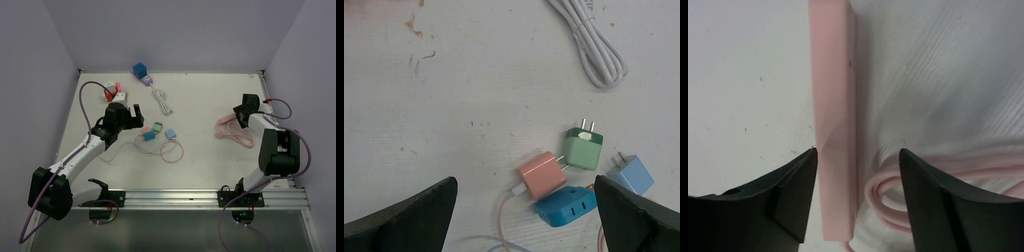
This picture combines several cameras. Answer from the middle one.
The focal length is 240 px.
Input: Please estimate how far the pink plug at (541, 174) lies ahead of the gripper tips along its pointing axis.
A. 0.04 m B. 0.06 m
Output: B
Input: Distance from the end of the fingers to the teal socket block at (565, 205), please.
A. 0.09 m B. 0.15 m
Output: A
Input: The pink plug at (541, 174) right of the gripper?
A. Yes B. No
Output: A
